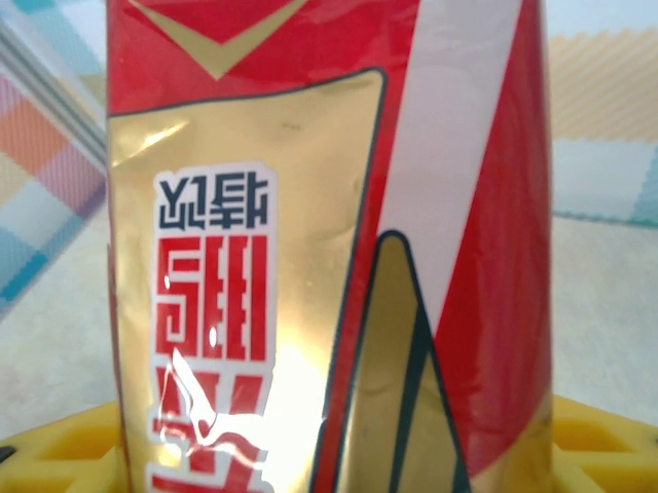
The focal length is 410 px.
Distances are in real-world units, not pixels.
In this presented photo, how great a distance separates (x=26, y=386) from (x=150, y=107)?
21.78 inches

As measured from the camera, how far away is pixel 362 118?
0.057m

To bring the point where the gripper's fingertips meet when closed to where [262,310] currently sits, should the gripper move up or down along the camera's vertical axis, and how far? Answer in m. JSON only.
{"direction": "up", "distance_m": 0.026}

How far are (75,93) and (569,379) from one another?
2.444ft

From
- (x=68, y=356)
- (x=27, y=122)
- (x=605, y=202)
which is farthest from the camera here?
(x=27, y=122)

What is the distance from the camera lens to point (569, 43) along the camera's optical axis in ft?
0.899

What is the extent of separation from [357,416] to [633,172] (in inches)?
14.91

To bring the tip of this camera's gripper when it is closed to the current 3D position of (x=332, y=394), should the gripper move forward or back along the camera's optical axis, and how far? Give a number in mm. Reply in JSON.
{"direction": "back", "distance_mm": 39}

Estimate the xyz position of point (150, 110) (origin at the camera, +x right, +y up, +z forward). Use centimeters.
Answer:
(-2.7, 2.2, 6.3)

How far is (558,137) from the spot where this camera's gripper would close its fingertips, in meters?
0.332

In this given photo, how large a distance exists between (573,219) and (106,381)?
1.656 ft

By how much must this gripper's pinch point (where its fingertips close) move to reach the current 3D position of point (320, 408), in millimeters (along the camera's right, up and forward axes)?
(-2, 14, -39)

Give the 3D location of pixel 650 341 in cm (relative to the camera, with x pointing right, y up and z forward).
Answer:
(23.9, -6.9, 29.3)

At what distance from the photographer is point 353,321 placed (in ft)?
0.180

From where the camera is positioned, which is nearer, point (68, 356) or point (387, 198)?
point (387, 198)

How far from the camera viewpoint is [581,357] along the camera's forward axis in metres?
0.301

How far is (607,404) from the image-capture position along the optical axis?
278 millimetres

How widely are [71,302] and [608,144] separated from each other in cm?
62.5

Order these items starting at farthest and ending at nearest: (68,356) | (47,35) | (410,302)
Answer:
1. (47,35)
2. (68,356)
3. (410,302)

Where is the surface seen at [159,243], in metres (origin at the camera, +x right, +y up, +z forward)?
(-0.025, 0.001, 0.061)

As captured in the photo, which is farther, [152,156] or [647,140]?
[647,140]

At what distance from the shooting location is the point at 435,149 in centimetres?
5.6

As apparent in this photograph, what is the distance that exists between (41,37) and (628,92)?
0.681 m

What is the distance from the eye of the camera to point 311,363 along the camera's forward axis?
0.055 m

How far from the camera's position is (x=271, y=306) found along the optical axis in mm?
56

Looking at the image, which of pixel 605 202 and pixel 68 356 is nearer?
pixel 605 202

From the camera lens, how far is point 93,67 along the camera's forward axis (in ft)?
1.809
